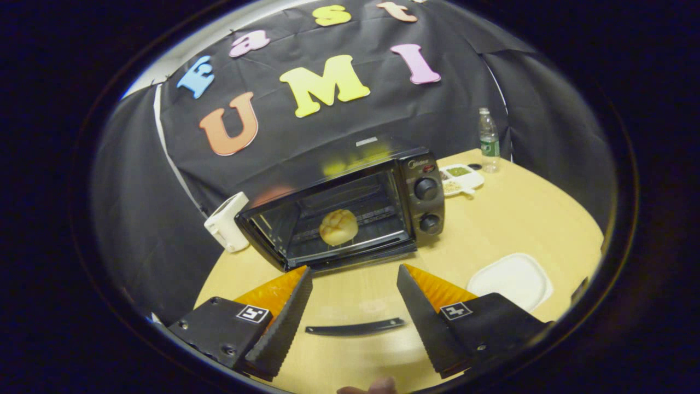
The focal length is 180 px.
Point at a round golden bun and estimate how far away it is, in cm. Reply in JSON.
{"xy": [339, 227], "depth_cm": 35.7}
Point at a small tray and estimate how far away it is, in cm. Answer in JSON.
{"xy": [460, 178], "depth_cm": 43.8}
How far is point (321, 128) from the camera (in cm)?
69.7
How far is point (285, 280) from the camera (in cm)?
11.5
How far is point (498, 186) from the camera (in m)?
0.353
